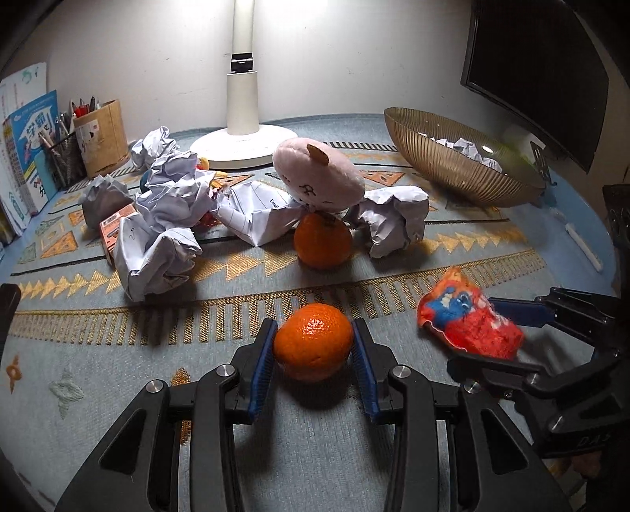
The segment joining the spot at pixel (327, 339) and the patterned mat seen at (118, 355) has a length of 13.3 centimeters.
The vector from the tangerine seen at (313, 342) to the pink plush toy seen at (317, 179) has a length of 7.7 centimeters.
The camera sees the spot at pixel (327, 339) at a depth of 9.8 centimeters.
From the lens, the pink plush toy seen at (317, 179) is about 11.6 centimeters away.
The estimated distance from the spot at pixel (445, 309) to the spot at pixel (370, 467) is 10.0 centimeters.
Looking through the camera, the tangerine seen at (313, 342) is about 9.6 centimeters away.
